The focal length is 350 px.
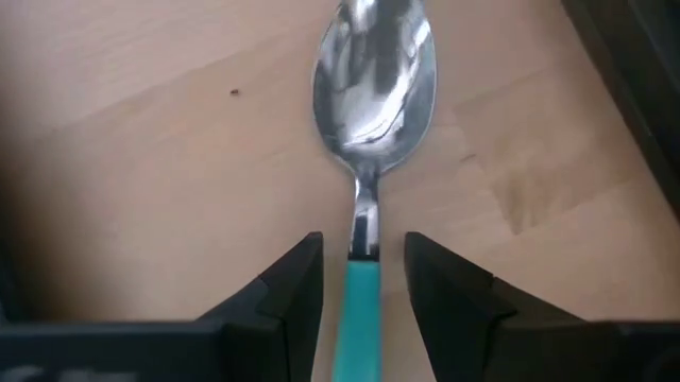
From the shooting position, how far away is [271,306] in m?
0.061

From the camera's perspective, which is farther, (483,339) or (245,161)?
(245,161)

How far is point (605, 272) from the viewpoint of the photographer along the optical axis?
0.353 feet

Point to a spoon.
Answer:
(372, 74)

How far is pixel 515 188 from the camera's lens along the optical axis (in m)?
0.111

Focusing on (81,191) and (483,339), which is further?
(81,191)

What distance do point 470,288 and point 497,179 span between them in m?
0.055

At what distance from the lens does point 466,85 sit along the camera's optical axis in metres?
0.115

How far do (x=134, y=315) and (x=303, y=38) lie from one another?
107mm

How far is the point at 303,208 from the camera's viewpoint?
0.369 feet

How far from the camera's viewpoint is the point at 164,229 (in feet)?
0.370

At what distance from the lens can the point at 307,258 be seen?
0.081m

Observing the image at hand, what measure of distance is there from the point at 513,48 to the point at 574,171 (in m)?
0.045

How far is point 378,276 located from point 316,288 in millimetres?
29

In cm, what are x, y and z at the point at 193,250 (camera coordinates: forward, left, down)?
(11.2, 4.7, 2.0)

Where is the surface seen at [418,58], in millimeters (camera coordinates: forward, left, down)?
(108, -25, -41)

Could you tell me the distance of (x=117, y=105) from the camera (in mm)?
117
